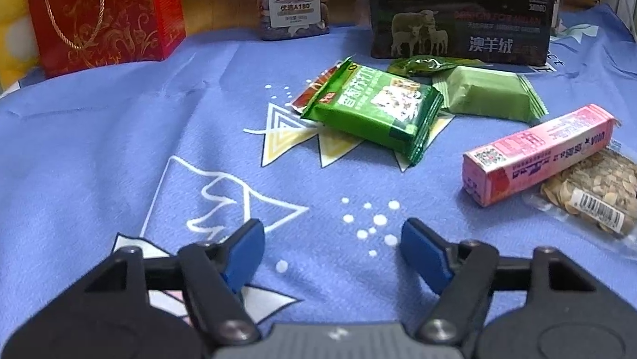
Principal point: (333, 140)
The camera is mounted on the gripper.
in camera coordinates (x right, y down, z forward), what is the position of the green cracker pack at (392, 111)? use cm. (3.4, -2.1, 21.1)
